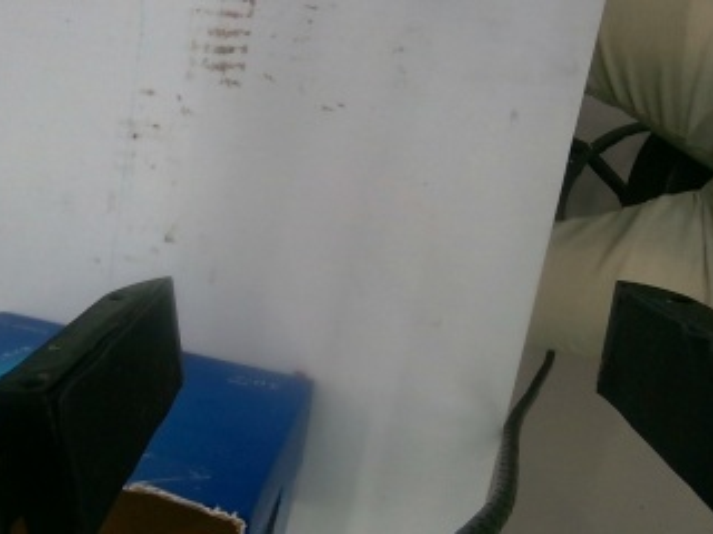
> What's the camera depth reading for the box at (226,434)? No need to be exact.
Estimated at 10 inches.
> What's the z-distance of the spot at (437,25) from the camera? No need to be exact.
Roughly 12 inches.
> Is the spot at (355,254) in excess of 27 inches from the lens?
No
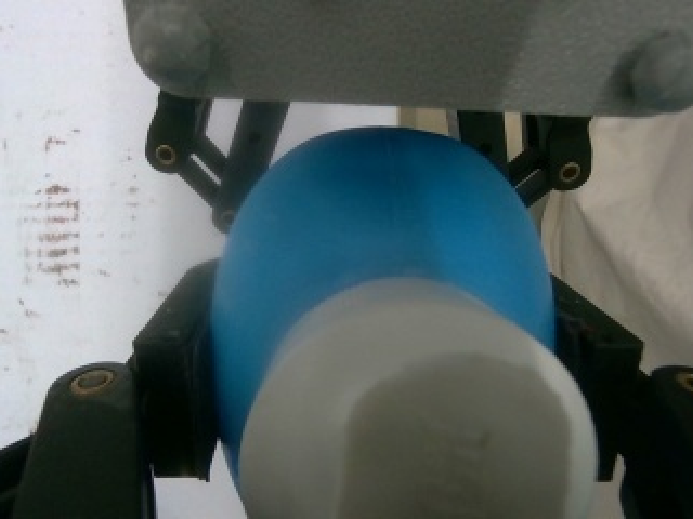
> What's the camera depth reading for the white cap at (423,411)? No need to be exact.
Estimated at 2 inches.
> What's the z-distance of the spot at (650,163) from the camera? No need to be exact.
Roughly 16 inches.
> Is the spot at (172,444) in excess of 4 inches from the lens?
No
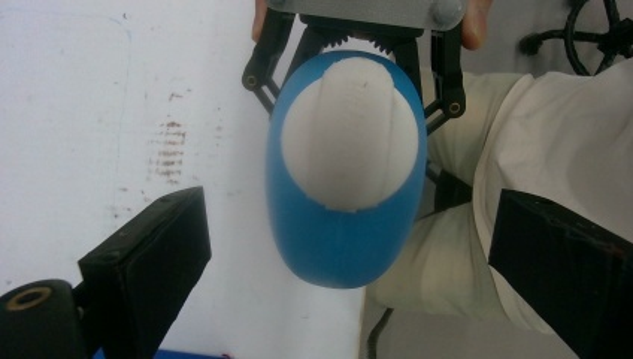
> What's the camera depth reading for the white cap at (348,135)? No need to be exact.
Estimated at 3 inches.
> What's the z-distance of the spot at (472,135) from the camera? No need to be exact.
Roughly 19 inches.
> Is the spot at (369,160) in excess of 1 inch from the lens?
Yes
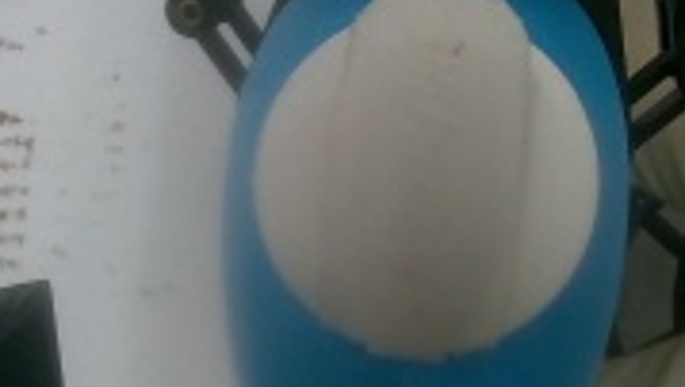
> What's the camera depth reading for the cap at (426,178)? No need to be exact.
Estimated at 3 inches.
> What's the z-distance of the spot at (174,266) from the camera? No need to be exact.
Roughly 15 inches.
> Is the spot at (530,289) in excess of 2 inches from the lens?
Yes
